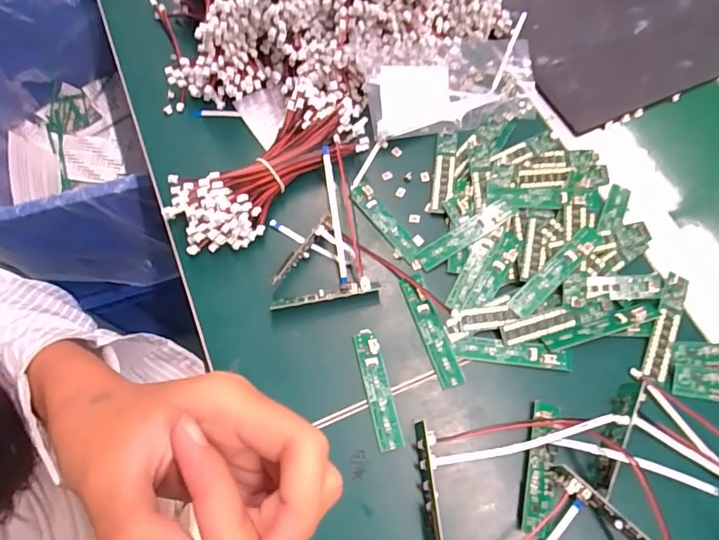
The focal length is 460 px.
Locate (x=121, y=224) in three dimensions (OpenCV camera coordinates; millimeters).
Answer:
(-316, -60, 618)

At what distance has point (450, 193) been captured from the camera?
0.387m

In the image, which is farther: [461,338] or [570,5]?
[570,5]

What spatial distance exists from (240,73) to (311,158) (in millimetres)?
107

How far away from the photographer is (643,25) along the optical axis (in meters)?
0.465

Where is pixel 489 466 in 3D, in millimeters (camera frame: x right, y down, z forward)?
(89, 134, 316)

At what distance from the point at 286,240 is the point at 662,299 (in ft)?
0.960

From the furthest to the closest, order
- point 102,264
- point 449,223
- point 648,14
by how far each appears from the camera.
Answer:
1. point 102,264
2. point 648,14
3. point 449,223

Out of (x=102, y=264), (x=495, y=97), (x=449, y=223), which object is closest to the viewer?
(x=449, y=223)

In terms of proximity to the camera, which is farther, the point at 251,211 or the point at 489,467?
the point at 251,211

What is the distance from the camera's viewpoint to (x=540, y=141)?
402mm

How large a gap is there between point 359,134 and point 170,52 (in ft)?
0.729

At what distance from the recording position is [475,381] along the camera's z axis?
33.5cm

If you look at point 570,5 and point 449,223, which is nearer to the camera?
point 449,223

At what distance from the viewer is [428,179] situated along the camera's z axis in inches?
15.78

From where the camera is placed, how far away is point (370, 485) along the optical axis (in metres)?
0.308

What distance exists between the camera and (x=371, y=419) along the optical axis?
0.324m

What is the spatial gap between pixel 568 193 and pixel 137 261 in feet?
1.920

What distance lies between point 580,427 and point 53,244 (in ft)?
2.103

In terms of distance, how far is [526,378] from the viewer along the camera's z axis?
0.333 m

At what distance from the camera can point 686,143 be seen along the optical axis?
1.372 feet

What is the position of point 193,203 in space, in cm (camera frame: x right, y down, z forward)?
(-12.6, -5.1, 35.3)

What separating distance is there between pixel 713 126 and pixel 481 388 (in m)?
0.331
